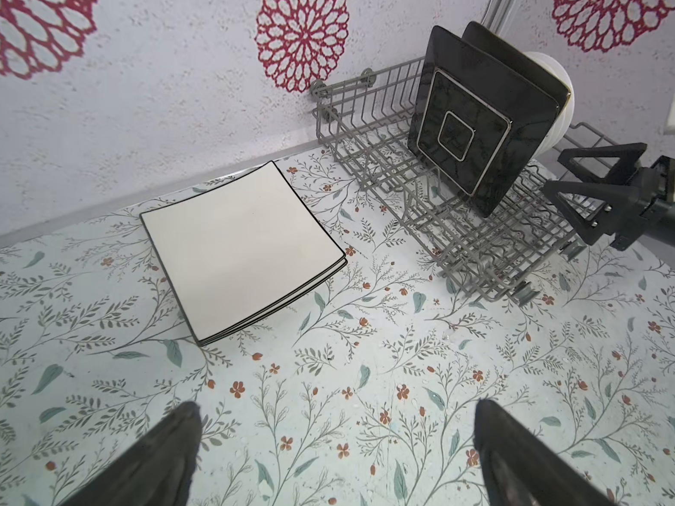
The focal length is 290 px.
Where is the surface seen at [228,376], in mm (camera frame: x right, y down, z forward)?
(-130, 138, 348)

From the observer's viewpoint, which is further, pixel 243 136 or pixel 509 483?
pixel 243 136

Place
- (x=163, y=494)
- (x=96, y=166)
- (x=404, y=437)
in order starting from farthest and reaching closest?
(x=96, y=166)
(x=404, y=437)
(x=163, y=494)

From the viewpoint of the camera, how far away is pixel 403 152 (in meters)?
0.598

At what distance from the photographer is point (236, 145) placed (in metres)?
0.550

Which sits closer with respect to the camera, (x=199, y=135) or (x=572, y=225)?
(x=572, y=225)

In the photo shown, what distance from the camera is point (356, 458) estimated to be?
315 mm

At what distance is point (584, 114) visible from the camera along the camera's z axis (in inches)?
22.83

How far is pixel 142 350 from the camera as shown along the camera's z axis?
354 mm

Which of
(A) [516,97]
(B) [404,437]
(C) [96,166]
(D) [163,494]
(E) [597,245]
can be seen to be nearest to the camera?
(D) [163,494]

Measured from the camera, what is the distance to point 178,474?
0.268 feet

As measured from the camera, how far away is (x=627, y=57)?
0.501m

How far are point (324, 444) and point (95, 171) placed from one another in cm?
49.4

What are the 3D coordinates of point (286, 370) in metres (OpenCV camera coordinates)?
(-0.063, 0.135, 0.357)

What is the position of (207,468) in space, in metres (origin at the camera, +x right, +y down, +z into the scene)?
(-0.133, 0.209, 0.300)

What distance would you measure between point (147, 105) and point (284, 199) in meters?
0.231

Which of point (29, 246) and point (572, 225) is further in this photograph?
point (29, 246)

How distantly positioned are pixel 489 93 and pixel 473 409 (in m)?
0.381

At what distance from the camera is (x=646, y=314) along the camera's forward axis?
17.53 inches

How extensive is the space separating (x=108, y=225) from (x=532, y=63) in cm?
64.4

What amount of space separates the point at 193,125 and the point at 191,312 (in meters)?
0.301

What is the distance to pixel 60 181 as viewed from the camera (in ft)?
1.421

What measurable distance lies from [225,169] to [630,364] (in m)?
0.707
